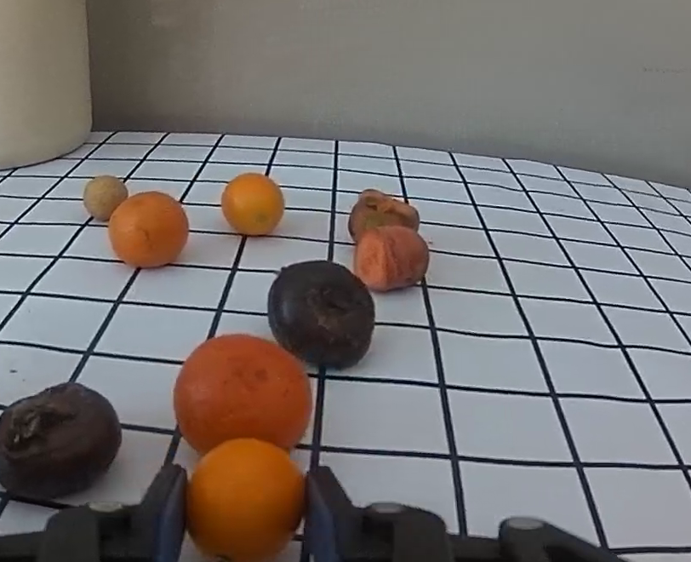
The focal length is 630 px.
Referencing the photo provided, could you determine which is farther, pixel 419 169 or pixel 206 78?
pixel 206 78

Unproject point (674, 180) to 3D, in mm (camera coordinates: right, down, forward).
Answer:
(319, -100, 547)

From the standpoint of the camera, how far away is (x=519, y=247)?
1.209ft

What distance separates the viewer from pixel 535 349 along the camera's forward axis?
27.3 centimetres

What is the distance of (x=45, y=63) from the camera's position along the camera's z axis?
0.400 metres

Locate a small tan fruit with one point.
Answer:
(104,197)

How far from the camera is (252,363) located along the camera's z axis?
18.5 centimetres

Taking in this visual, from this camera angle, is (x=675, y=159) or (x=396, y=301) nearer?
(x=396, y=301)

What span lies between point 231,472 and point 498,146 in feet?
1.563

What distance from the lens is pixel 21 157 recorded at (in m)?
0.417

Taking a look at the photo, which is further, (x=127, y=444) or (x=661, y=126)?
(x=661, y=126)

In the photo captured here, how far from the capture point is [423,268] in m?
0.301

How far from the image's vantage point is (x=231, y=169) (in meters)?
0.441

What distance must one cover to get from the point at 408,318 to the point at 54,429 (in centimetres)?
16.4

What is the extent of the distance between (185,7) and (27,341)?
1.179 feet

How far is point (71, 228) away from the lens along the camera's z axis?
338 millimetres

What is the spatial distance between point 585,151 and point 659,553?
43.5 cm

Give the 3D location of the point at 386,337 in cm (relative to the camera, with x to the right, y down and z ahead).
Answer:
(1.8, 2.4, 26.9)

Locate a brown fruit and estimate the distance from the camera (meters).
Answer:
(380,215), 0.318 meters
